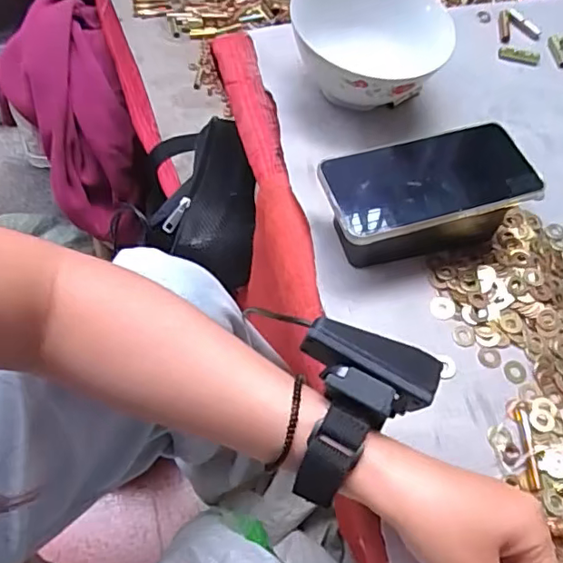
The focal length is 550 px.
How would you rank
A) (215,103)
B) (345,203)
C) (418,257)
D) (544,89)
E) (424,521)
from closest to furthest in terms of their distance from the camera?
1. (424,521)
2. (345,203)
3. (418,257)
4. (544,89)
5. (215,103)

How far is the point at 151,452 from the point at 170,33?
723 millimetres

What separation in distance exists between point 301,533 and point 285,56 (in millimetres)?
509

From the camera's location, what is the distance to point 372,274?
43.8 cm

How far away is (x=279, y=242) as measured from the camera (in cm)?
46.1

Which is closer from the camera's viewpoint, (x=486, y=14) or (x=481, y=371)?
(x=481, y=371)

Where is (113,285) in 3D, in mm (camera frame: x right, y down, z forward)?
(-86, 2, 282)

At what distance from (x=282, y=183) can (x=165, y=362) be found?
239mm

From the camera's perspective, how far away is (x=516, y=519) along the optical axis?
0.261m

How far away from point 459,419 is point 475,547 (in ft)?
0.438

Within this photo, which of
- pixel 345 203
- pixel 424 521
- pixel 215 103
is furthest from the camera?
pixel 215 103

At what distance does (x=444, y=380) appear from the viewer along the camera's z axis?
1.297 feet

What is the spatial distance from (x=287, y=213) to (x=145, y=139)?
15.24 inches

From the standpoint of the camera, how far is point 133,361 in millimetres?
274

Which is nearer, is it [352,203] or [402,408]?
[402,408]

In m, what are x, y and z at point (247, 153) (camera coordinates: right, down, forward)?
(-0.031, -0.119, 0.505)

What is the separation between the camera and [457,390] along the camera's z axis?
39.3 cm

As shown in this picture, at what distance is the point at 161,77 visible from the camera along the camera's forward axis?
83.2 cm

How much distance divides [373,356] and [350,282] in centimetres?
16.1

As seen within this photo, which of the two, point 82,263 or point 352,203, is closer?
point 82,263

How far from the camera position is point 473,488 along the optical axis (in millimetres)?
266

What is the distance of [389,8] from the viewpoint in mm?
495

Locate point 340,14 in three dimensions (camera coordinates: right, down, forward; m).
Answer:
(0.055, -0.245, 0.503)
